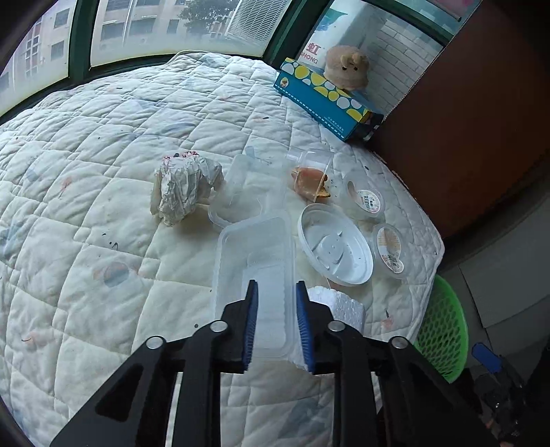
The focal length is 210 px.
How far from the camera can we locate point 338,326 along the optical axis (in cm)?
7.5

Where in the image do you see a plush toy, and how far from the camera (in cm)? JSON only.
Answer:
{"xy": [347, 67], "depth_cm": 26.7}

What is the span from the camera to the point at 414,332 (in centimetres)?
22.1

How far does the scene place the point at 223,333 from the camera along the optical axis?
72mm

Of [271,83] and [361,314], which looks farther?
[271,83]

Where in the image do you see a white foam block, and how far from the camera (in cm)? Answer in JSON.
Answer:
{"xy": [339, 306], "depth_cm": 14.0}

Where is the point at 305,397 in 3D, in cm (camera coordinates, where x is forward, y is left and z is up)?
(13.6, -2.6, -13.6)

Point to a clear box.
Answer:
(309, 177)

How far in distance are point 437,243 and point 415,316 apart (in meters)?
0.210

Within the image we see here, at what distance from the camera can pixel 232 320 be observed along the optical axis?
0.268 ft

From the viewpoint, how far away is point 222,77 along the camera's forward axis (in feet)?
1.212

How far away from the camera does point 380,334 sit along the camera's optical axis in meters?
0.193

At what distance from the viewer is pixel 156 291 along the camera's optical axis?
0.456 feet

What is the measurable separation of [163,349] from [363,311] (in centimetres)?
14.0

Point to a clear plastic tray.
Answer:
(254, 261)

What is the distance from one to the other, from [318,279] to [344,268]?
3.3cm

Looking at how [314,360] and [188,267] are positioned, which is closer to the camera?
[314,360]

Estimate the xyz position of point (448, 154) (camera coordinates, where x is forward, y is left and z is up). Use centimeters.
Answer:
(31.0, -36.8, 16.9)

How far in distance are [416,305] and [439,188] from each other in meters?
0.291

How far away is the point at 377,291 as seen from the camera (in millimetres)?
221

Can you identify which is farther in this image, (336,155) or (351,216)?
(336,155)

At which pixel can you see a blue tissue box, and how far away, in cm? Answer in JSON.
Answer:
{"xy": [327, 100], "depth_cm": 35.0}

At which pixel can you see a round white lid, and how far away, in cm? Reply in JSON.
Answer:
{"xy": [335, 248], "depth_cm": 21.5}
